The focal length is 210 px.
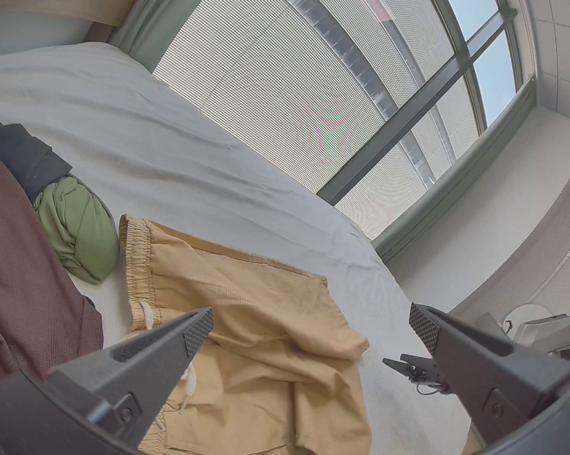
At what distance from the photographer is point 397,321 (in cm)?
73.4

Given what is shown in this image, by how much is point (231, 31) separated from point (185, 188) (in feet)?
3.113

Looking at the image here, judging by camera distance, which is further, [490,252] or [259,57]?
[490,252]

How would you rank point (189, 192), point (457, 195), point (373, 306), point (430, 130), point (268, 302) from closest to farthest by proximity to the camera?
point (268, 302), point (189, 192), point (373, 306), point (430, 130), point (457, 195)

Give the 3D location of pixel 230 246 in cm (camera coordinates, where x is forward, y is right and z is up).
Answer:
(42.0, -10.9, -3.8)

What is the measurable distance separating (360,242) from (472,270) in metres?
1.218

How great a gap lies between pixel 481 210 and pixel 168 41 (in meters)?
2.673

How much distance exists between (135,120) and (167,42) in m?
0.624

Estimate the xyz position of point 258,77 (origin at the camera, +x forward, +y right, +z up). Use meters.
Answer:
(0.967, -0.159, 0.802)

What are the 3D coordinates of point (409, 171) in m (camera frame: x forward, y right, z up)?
(1.532, 1.037, 0.455)

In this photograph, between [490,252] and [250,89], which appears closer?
[250,89]

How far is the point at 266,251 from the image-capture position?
1.638 ft

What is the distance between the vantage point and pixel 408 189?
5.431 ft

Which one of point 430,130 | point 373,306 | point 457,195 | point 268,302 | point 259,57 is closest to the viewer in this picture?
point 268,302

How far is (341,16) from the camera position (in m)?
0.798

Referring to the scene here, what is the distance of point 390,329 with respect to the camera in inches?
25.05

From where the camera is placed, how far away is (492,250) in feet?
4.426

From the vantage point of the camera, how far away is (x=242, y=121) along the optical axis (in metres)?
1.112

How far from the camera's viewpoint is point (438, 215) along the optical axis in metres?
1.756

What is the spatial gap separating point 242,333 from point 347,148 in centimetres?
144.1

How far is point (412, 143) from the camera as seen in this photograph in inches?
53.87

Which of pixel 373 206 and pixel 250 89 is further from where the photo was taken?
pixel 373 206

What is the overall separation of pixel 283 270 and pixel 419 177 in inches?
67.63
